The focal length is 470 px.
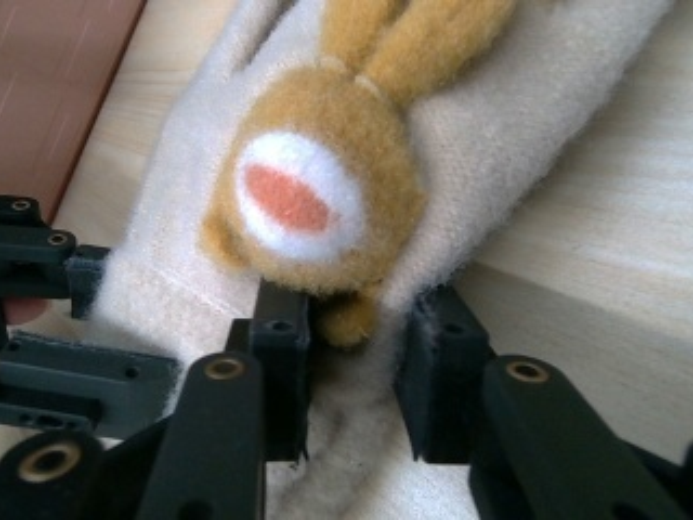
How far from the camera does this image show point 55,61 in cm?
19.9

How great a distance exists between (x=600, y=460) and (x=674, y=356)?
45 mm

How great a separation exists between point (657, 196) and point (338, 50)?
0.066 metres

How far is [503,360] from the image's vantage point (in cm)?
6.9

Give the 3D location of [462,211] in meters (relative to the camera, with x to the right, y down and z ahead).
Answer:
(0.022, -0.009, 0.094)

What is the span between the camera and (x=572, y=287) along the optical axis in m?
0.096

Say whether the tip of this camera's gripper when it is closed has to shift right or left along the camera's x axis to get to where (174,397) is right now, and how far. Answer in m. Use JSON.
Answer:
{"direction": "left", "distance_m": 0.032}

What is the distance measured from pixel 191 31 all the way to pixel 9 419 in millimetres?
169

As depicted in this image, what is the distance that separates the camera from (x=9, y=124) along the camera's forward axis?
0.193 meters

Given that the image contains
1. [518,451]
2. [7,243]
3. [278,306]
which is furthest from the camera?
[7,243]

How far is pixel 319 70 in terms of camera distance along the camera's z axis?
0.094 m

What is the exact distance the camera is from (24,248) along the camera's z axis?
0.113 metres

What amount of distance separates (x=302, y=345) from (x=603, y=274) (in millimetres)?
61

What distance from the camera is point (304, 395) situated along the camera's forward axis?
75 mm

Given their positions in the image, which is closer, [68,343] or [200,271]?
[68,343]

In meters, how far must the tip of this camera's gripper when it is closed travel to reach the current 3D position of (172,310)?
0.043

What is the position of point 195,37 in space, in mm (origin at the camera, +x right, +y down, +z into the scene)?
(-64, -94, 194)

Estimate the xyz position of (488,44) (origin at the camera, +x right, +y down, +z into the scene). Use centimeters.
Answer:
(2.7, -4.1, 9.2)

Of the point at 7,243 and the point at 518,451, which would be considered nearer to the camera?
the point at 518,451

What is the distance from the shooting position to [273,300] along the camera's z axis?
81mm

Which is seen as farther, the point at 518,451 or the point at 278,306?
the point at 278,306

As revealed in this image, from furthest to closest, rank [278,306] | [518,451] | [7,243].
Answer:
[7,243] → [278,306] → [518,451]

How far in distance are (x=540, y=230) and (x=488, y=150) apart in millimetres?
22

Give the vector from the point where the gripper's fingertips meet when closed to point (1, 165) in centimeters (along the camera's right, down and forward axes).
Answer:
(-15.2, -4.9, 8.3)

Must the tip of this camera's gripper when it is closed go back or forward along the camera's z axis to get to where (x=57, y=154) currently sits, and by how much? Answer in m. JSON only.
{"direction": "forward", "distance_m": 0.102}

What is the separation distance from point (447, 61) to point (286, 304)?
5.4cm

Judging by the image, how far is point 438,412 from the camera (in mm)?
72
